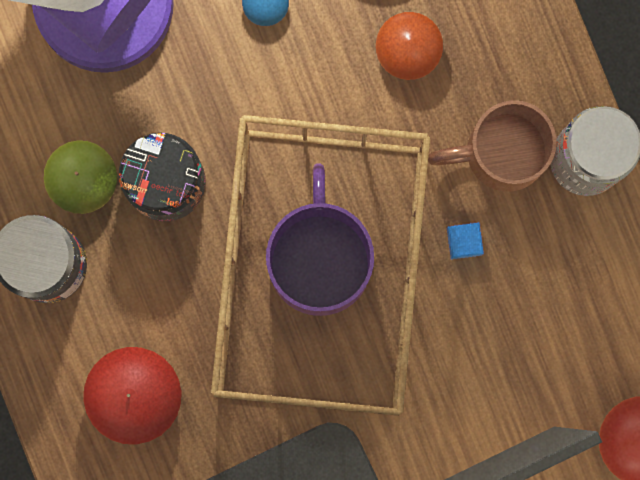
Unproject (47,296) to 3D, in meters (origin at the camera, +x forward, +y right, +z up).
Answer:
(2.032, -0.219, -0.045)

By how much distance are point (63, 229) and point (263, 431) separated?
255 mm

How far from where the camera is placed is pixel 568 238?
84.18 inches

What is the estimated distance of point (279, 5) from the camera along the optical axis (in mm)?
2115

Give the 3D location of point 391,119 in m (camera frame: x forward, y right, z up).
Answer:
(2.144, 0.061, 0.102)

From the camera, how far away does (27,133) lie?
214.3 centimetres

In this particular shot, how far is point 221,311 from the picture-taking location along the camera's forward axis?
2.01 m

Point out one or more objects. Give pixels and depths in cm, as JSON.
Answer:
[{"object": "jar", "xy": [596, 151], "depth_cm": 200.0}, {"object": "mug", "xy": [320, 255], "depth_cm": 213.3}]

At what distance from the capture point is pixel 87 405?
81.71 inches

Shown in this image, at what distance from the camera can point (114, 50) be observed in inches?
83.17

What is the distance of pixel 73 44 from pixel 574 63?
16.68 inches

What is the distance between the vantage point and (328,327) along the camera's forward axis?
2133 mm

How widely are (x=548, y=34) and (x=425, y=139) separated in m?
0.19

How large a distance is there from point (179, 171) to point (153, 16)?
0.15 metres

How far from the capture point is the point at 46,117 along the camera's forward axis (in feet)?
7.04
